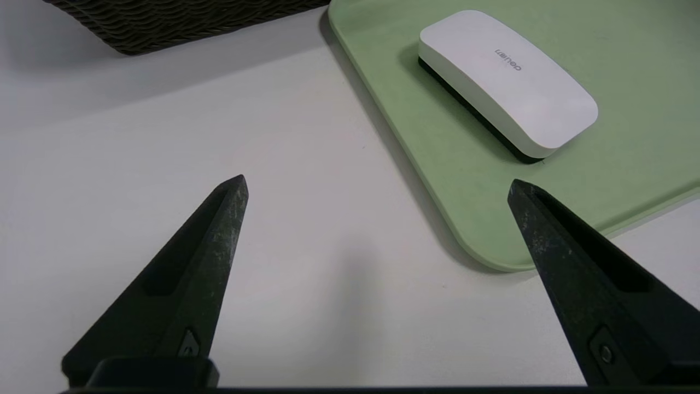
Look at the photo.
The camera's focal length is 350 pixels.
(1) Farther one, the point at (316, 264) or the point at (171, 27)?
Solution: The point at (171, 27).
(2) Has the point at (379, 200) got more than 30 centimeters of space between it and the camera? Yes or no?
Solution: No.
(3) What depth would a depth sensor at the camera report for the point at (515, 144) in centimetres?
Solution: 22.9 centimeters.
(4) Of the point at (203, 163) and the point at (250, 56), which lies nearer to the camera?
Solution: The point at (203, 163).
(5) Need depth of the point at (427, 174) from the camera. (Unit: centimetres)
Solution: 23.3 centimeters.
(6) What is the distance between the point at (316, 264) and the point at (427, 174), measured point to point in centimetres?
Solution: 9.3 centimeters.
